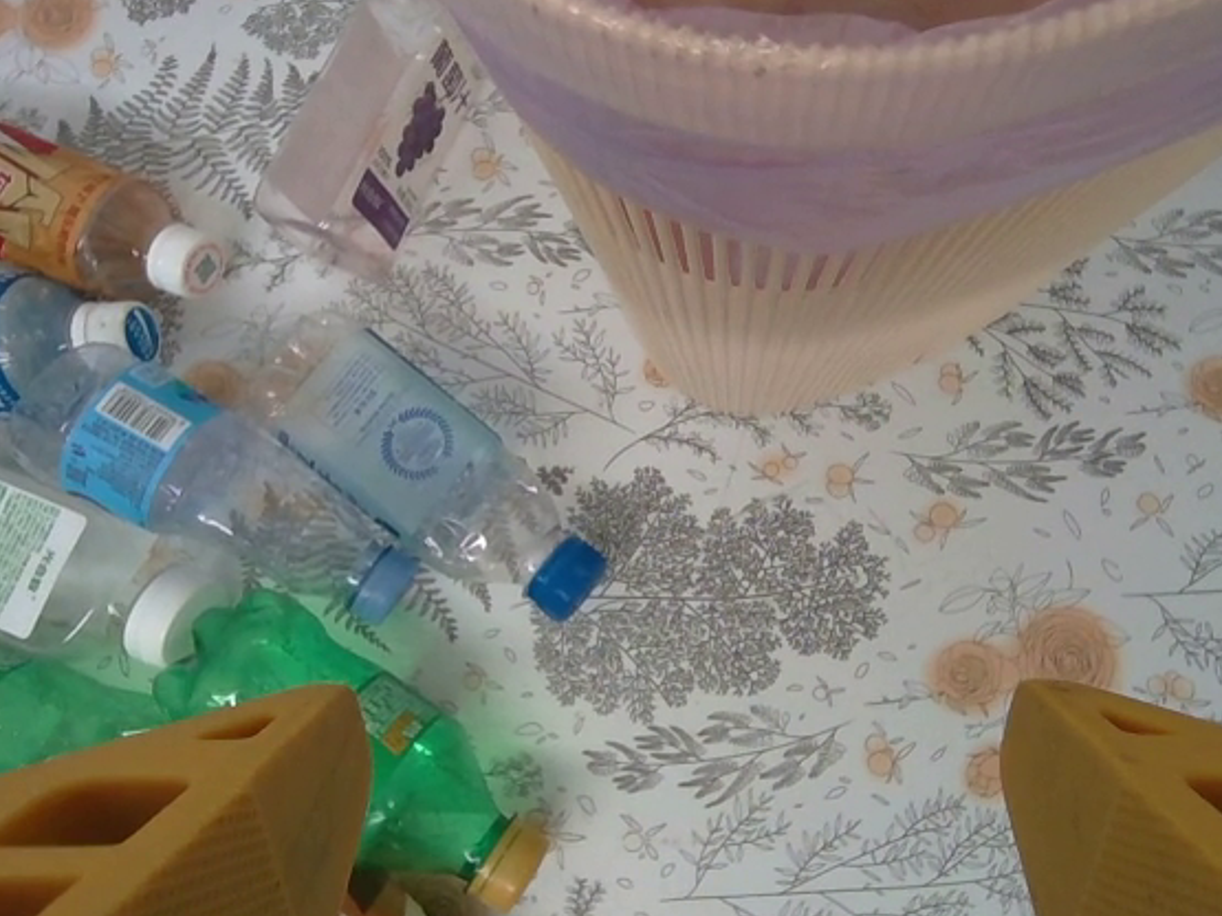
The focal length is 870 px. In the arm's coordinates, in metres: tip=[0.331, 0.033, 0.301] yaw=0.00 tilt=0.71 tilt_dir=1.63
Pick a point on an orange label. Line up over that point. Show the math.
Orange label: pixel (40, 190)
Where the gripper would land: (716, 654)
Gap right in the image ≈ -0.286 m
Gap up in the image ≈ 0.192 m
Image right, in the arm's axes = (cos(yaw), sin(yaw)) = (cos(0.00), sin(0.00)) = (1.000, 0.000)
Image up, in the arm's axes = (-sin(yaw), cos(yaw)) = (0.000, 1.000)
Move = gap right × image right + gap up × image up = -0.286 × (1.000, 0.000) + 0.192 × (0.000, 1.000) = (-0.286, 0.192) m
Target = tip + move = (0.331, 0.033) + (-0.286, 0.192) = (0.045, 0.225) m
Distance to move = √((-0.286)² + 0.192²) = 0.344 m
Lined up to begin with (within 0.02 m)? 0.344 ≥ 0.02, so no
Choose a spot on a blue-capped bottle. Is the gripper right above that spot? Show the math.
Blue-capped bottle: pixel (382, 432)
Where the gripper would land: (716, 654)
Gap right in the image ≈ -0.130 m
Gap up in the image ≈ 0.086 m
Image right, in the arm's axes = (cos(yaw), sin(yaw)) = (cos(0.00), sin(0.00)) = (1.000, 0.000)
Image up, in the arm's axes = (-sin(yaw), cos(yaw)) = (0.000, 1.000)
Move = gap right × image right + gap up × image up = -0.130 × (1.000, 0.000) + 0.086 × (0.000, 1.000) = (-0.130, 0.086) m
Target = tip + move = (0.331, 0.033) + (-0.130, 0.086) = (0.201, 0.119) m
Distance to move = √((-0.130)² + 0.086²) = 0.156 m
Lined up (within 0.02 m)? 0.156 ≥ 0.02, so no
